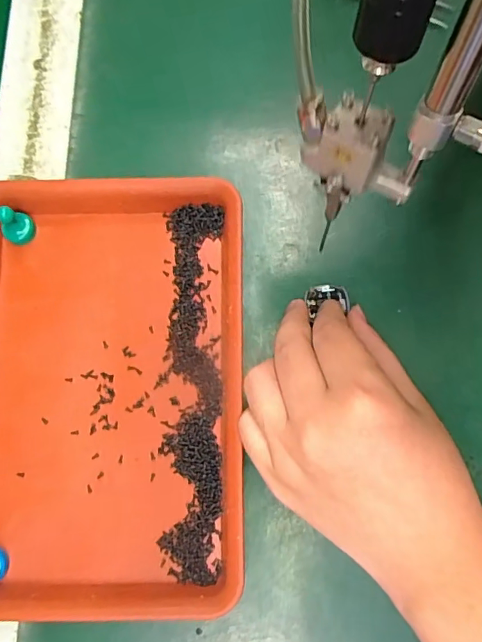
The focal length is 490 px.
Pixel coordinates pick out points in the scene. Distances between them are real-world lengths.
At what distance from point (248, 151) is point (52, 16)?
0.551 ft

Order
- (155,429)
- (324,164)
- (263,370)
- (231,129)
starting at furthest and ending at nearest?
(231,129) > (155,429) > (263,370) > (324,164)

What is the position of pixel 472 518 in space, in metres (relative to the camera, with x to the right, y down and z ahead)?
(0.099, 0.085, 0.201)

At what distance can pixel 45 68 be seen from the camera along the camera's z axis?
34.6 cm

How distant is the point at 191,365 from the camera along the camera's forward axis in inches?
10.97

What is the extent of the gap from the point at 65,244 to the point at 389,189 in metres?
0.19

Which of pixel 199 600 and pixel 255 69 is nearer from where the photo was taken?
pixel 199 600

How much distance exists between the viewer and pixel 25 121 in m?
0.33

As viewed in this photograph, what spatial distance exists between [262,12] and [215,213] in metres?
0.15

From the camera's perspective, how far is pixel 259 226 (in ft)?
1.01

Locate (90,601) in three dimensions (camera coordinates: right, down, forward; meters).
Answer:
(-0.075, 0.139, 0.233)

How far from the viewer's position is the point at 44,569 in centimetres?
25.1

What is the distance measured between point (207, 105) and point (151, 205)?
0.08 meters

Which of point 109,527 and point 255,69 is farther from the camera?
point 255,69

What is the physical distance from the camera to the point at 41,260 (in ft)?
0.99

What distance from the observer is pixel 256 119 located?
1.082 feet

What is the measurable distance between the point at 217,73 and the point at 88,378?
0.21 meters

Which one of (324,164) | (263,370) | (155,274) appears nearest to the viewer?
(324,164)

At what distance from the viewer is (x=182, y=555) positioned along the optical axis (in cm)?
24.9

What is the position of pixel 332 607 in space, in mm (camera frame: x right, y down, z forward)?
(48, 150, 242)

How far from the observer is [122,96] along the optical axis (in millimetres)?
333

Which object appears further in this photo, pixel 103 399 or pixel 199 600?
pixel 103 399

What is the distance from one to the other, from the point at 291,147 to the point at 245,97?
0.157 ft
